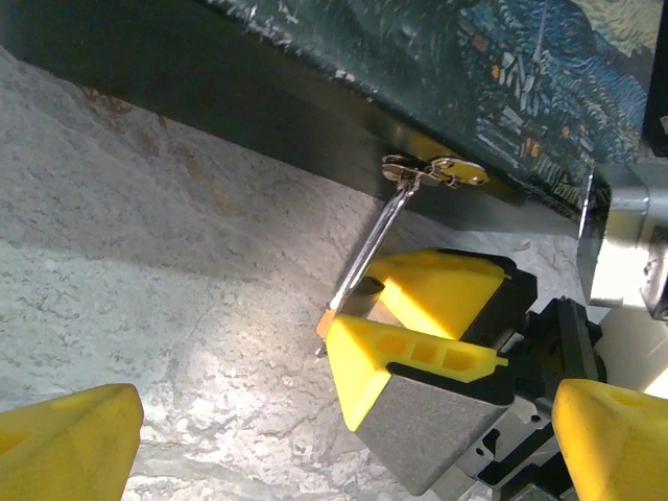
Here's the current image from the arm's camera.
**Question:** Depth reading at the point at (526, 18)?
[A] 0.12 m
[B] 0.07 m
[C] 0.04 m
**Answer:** A

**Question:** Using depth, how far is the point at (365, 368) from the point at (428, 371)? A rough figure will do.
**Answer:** 0.02 m

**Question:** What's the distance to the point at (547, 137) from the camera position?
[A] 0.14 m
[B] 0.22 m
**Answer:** A

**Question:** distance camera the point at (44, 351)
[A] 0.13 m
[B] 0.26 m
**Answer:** A

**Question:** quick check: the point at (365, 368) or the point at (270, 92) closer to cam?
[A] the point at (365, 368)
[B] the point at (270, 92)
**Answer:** B

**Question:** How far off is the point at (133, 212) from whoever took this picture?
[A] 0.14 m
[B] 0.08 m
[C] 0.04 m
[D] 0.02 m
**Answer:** A

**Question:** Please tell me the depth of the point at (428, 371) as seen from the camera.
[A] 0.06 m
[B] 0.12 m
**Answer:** B

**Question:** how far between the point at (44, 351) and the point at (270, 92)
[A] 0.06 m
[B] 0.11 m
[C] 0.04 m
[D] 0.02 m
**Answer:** B

